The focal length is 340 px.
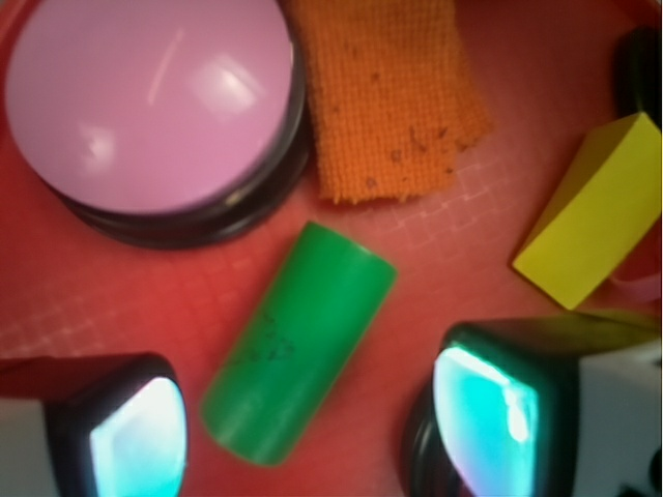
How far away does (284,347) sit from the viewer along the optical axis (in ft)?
0.272

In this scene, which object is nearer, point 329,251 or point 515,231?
point 329,251

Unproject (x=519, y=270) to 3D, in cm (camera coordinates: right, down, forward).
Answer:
(7.0, 0.6, 11.4)

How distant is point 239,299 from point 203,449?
0.051 meters

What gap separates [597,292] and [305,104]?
122 millimetres

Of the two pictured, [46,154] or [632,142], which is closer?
[46,154]

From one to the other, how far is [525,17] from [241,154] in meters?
0.123

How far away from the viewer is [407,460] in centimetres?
10.6

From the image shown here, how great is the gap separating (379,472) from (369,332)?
49mm

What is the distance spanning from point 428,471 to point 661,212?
4.52 inches

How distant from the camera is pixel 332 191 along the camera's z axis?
99 mm

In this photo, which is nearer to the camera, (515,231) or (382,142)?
(382,142)

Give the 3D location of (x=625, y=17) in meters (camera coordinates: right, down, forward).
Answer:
(0.134, -0.102, 0.123)

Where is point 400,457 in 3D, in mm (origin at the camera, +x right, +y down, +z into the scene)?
(29, 69, 112)

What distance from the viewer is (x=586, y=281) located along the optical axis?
0.362 feet

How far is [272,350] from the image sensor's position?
8.3 cm

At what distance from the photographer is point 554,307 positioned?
0.117m

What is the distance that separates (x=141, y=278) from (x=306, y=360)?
6.0 cm

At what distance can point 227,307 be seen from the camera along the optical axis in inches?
4.27

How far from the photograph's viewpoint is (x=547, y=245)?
0.110 metres

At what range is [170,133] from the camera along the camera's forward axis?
0.076m
